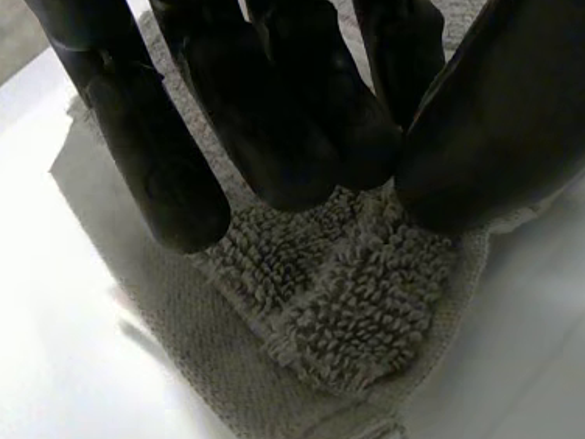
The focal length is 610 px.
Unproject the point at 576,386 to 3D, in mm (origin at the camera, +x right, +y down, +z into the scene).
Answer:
(62, 37, 126)

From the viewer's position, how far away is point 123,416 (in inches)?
7.09

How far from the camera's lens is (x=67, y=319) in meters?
0.218

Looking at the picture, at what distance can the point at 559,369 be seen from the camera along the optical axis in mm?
130

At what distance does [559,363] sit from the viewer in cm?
13.1

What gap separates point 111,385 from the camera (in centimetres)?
19.0

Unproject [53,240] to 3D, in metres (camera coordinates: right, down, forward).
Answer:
(-0.095, 0.009, 0.258)

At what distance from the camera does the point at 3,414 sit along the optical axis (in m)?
0.198

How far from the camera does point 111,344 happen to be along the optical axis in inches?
7.94

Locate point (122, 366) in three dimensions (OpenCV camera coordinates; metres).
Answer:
(-0.052, 0.045, 0.193)

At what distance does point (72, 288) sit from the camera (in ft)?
0.749

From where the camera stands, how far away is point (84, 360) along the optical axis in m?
0.201
